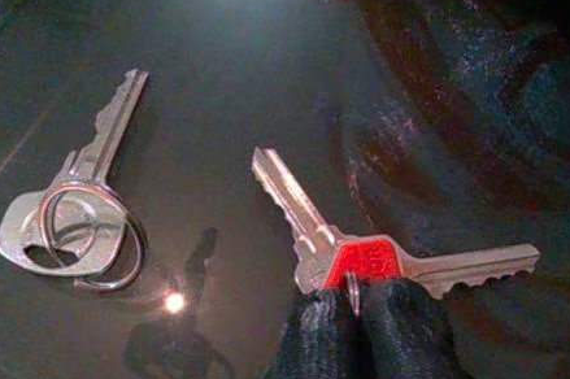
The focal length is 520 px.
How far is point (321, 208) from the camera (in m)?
0.150
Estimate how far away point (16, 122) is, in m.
0.161
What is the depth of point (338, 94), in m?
0.173
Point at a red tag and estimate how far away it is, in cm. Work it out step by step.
Pixel: (369, 258)
Opposite edges: (332, 266), (396, 255)
Size in the image = sqrt((396 - 332)^2 + (266 - 255)^2) = 65 px
Actual size: about 1.3 cm
Distance = focal length * actual size / size in the image = 520 * 1.3 / 65 = 10.4 cm
